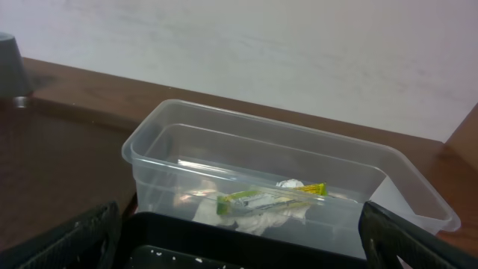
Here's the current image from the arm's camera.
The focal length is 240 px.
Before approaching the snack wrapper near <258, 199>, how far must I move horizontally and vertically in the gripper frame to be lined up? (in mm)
To center the snack wrapper near <258, 199> on the tool axis, the gripper moves 20 mm right and 84 mm down.
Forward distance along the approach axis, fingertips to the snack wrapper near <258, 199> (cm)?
The snack wrapper near <258, 199> is 11.6 cm ahead.
